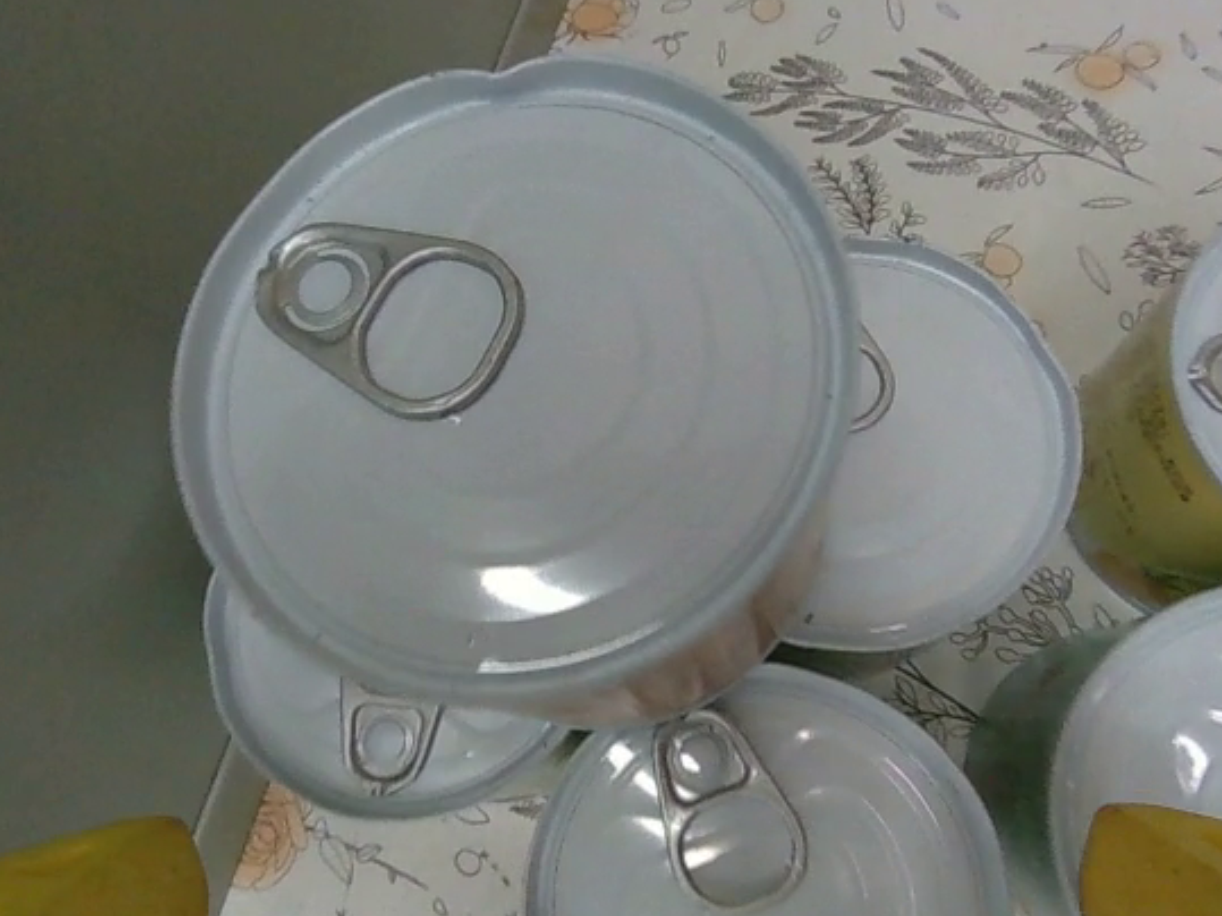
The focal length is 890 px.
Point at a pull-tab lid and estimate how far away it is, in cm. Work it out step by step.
Pixel: (366, 753)
Endpoints: (211, 666), (496, 791)
Size in pixels = √((496 - 211)² + (791 - 666)²) = 311 px
True size ≈ 5.5 cm
Depth = focal length × true size / size in pixels = 890 × 5.5 / 311 = 15.7 cm
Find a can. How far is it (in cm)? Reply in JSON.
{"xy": [1207, 708], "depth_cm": 13.2}
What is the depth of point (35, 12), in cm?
11.1
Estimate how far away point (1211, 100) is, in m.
0.22
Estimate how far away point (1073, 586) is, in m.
0.20
